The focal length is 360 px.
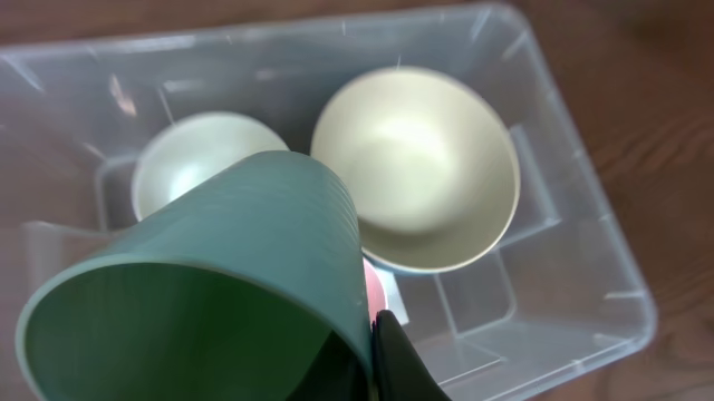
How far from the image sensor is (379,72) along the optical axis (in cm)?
28.5

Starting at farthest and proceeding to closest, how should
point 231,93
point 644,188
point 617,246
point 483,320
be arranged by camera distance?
point 644,188, point 483,320, point 231,93, point 617,246

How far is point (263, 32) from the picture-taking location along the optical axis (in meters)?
0.242

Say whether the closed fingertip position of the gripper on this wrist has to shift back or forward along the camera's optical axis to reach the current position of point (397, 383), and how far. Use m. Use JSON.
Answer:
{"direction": "back", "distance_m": 0.038}

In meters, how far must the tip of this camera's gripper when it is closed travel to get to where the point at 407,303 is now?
0.259

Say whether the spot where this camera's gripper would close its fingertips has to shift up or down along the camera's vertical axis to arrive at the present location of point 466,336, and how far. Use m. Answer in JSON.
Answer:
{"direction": "down", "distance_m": 0.096}

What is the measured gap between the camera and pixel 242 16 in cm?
39.9

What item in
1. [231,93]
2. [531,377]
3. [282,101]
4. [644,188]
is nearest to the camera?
[531,377]

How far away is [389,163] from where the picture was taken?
0.341 meters

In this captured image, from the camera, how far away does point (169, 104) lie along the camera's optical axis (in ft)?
0.906

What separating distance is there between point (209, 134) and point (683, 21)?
0.699 metres

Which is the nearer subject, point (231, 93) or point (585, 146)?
point (231, 93)

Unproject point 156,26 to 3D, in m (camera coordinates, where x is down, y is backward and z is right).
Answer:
(-0.183, -0.375, -0.212)

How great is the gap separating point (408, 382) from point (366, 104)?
262 mm

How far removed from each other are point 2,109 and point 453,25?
30.8 centimetres

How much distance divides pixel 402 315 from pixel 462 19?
25.8cm

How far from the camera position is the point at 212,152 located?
0.956ft

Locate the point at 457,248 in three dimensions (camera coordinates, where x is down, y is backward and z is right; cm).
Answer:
(3.8, -28.8, 7.8)

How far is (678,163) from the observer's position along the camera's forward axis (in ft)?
1.516

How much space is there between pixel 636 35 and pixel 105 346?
2.262 feet

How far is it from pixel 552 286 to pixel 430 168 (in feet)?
0.499

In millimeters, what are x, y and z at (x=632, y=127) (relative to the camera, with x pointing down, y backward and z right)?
(-96, -465, 353)

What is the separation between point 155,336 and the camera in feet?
0.369

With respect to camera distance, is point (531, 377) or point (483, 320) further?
point (483, 320)

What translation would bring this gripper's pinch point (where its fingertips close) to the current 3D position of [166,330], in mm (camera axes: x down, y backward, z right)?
(8, -22, -62)

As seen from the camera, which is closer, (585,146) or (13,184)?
(13,184)

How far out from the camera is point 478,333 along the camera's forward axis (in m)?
0.347
